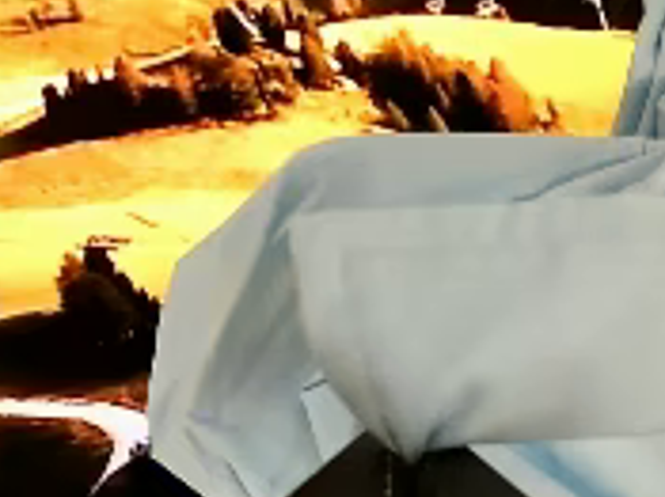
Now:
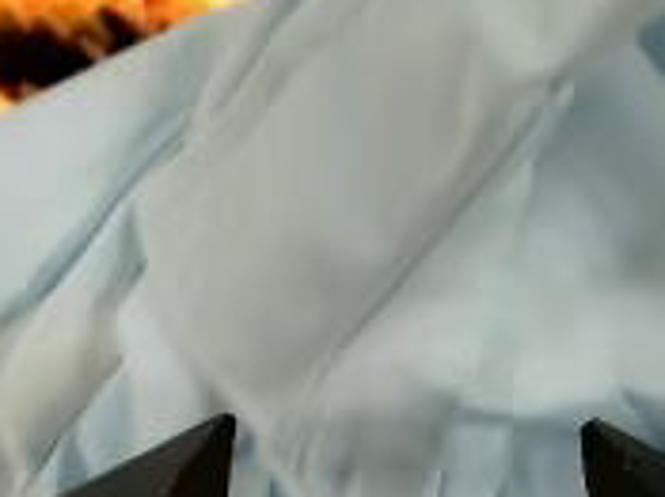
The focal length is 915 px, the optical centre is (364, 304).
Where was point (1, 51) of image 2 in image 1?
[394, 74]
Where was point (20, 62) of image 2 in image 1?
[403, 85]
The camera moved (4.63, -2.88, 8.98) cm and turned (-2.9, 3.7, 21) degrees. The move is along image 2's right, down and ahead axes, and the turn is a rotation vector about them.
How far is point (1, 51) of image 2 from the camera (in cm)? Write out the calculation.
Match in image 1: (394, 74)
Lens distortion: small
Without the rotation = (394, 74) rotated by (2.9, -3.7, -21) degrees = (242, 40)
Shift in x = 242 - 1 = 241 px
Pixels from centre = 242 - 364 = -122 px
Depth = (focal length × move right - pixels from centre × move ahead) / shift = (915 × 4.63 - (-122) × 8.98) / 241 = (4236.45 - (-1095.56)) / 241 = 5332.01 / 241 = 22.1 cm
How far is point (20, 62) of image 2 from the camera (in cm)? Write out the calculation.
Match in image 1: (403, 85)
Lens distortion: small
Without the rotation = (403, 85) rotated by (2.9, -3.7, -21) degrees = (254, 47)
Shift in x = 254 - 20 = 234 px
Pixels from centre = 254 - 364 = -110 px
Depth = (focal length × move right - pixels from centre × move ahead) / shift = (915 × 4.63 - (-110) × 8.98) / 234 = (4236.45 - (-987.8)) / 234 = 5224.25 / 234 = 22.3 cm
